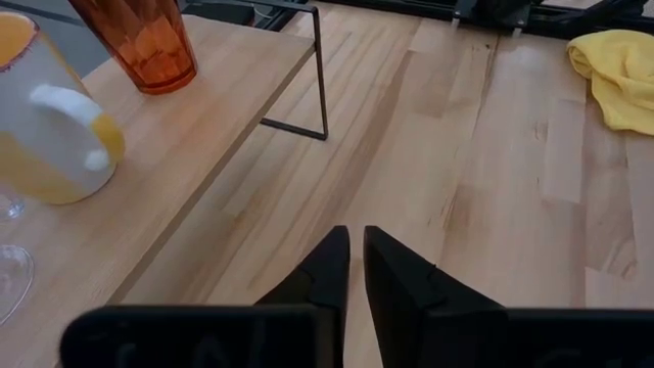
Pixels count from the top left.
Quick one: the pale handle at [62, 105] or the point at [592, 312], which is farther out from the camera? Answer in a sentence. Comparing the point at [592, 312] with the pale handle at [62, 105], the object at greater depth is the pale handle at [62, 105].
